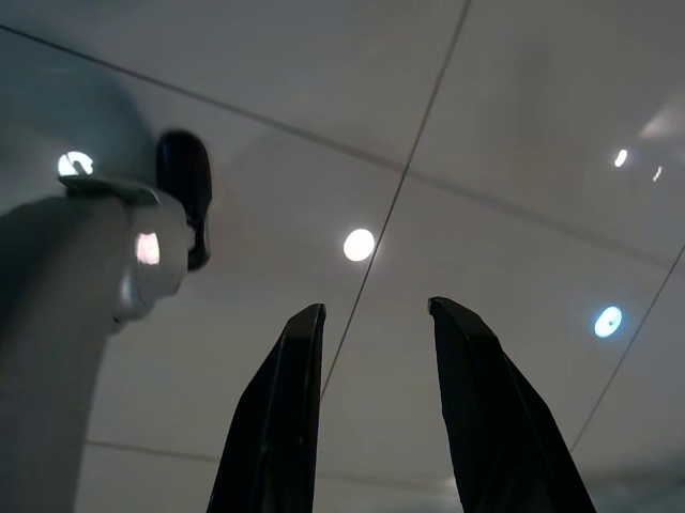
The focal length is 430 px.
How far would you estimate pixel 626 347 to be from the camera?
0.842 m

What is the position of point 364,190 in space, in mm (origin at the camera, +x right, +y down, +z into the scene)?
(33, -85, 626)

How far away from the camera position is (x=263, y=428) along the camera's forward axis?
6.8cm

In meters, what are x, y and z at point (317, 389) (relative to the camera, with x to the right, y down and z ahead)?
(-0.004, 0.025, 0.076)

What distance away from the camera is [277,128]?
1.903 feet

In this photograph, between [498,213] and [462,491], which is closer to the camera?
[462,491]

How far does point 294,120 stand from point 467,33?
0.266 m

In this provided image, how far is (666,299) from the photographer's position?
850 millimetres

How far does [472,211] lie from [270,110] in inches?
13.34

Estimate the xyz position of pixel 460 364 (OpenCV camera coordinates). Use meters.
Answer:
(0.023, 0.022, 0.083)

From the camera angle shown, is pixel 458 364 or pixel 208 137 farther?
pixel 208 137

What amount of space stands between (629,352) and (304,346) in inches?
38.74

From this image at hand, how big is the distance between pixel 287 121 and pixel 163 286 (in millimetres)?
358

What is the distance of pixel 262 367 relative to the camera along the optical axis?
81 millimetres

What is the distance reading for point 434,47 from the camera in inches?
22.97

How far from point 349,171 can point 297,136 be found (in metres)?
0.087

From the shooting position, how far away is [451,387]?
8.6 cm

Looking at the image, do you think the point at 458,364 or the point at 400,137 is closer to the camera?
the point at 458,364

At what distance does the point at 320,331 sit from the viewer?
0.293 feet

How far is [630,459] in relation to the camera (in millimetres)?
920

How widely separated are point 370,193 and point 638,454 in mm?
841
